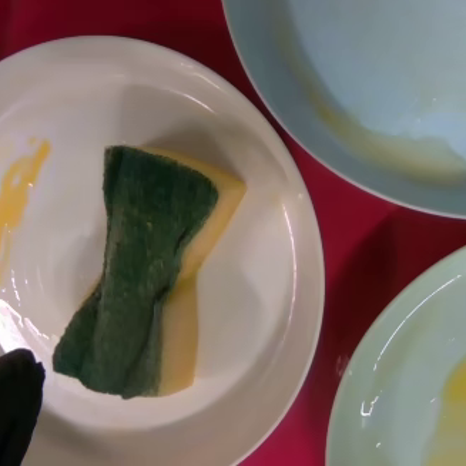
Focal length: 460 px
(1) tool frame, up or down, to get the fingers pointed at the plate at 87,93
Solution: up
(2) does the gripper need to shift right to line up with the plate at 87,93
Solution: no
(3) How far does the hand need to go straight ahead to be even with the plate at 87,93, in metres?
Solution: 0.133 m
